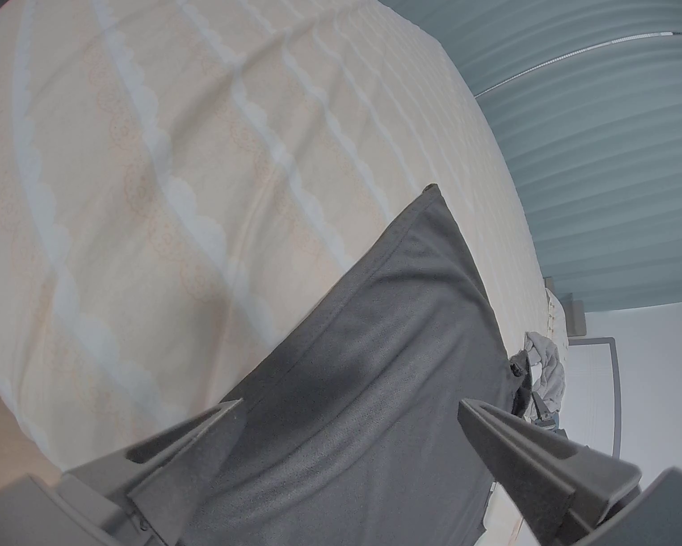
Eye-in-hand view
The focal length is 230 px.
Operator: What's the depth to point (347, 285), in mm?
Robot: 170 mm
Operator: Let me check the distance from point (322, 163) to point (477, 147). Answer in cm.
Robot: 60.7 cm
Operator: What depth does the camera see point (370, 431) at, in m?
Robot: 0.152 m
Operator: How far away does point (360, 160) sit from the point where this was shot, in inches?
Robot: 8.2 in
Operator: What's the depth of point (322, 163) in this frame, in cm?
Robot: 17.8 cm
